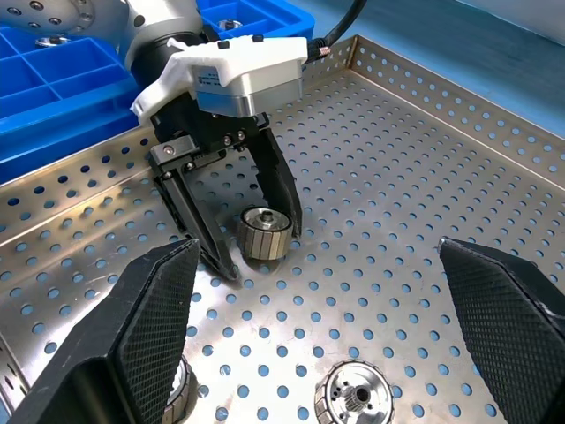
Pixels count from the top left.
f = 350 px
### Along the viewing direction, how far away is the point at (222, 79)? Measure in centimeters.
13.7

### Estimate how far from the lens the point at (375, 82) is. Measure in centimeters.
38.6

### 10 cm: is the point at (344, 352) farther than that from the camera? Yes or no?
Yes.

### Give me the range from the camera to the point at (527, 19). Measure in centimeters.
51.8

